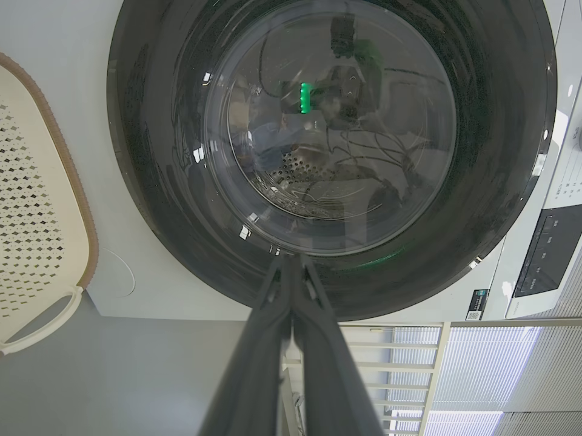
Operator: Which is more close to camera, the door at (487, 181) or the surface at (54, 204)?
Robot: door at (487, 181)
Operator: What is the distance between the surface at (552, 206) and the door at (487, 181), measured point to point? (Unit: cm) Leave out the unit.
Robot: 11.4
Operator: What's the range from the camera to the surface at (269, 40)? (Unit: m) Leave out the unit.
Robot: 0.311
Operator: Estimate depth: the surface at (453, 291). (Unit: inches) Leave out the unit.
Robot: 16.1
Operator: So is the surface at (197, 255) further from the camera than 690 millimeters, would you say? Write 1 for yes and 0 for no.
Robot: 0
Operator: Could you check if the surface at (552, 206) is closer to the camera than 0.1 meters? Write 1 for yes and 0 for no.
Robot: 0
